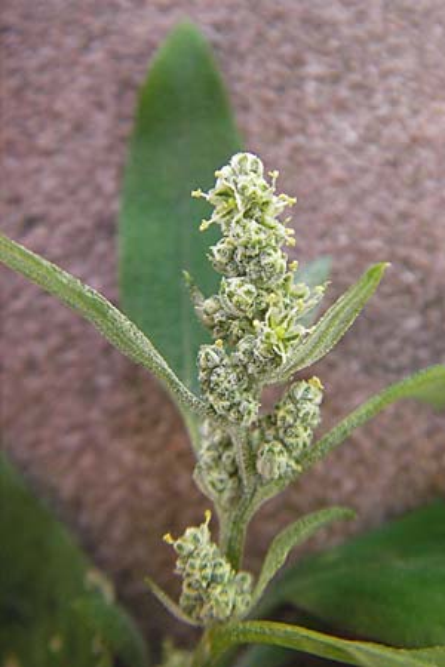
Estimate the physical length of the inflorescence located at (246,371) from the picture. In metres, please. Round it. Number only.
0.03
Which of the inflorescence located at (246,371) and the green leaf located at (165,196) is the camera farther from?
green leaf
